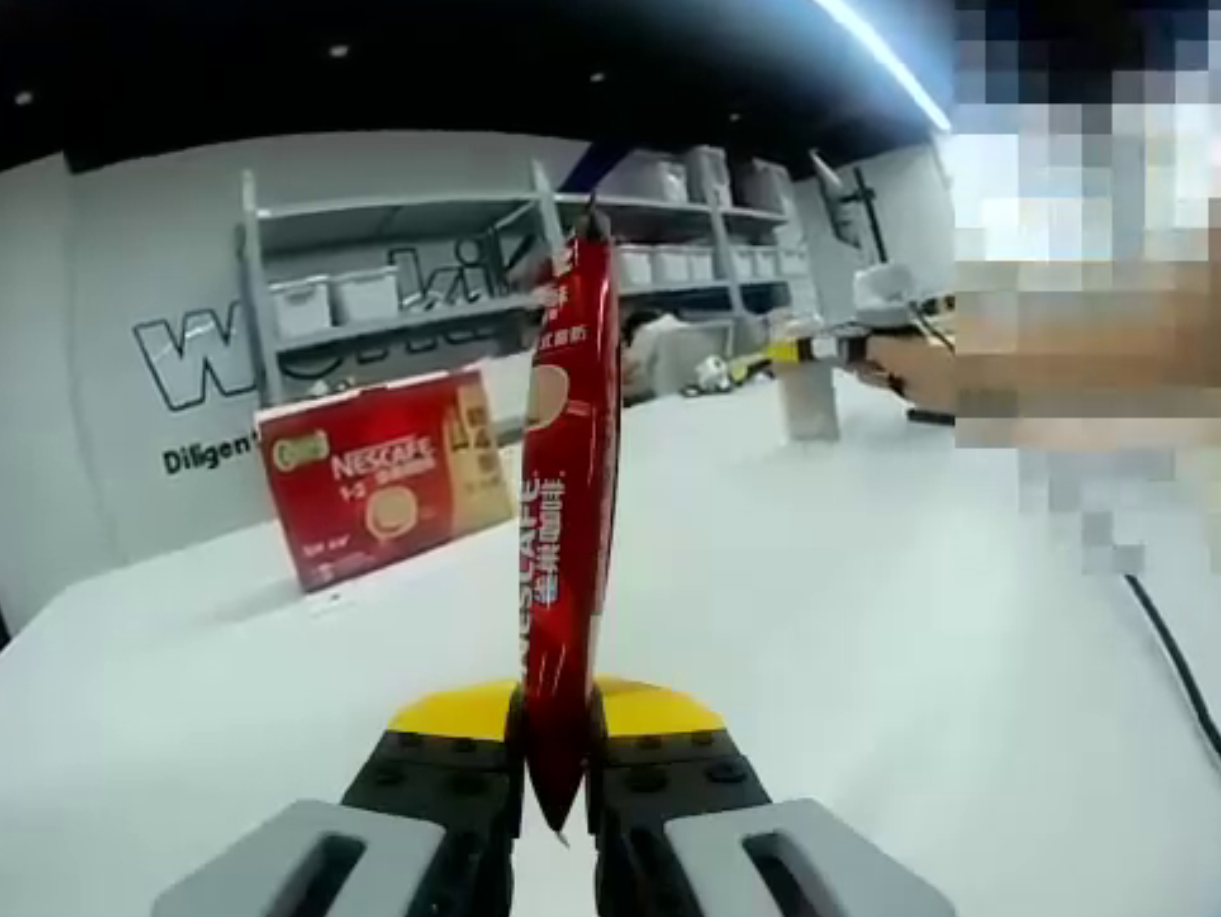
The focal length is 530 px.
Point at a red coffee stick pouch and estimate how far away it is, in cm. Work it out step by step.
Pixel: (566, 518)
Edges: (523, 518), (611, 521)
Size in pixels = √((611 - 523)² + (521 - 518)²) = 88 px
Physical size ≈ 1.6 cm
Distance from the camera = focal length × physical size / size in pixels = 530 × 1.6 / 88 = 9.6 cm
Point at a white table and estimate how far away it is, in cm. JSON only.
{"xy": [870, 632], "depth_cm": 22.0}
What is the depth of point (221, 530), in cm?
216.0
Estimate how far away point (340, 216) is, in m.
2.09
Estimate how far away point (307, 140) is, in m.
2.39
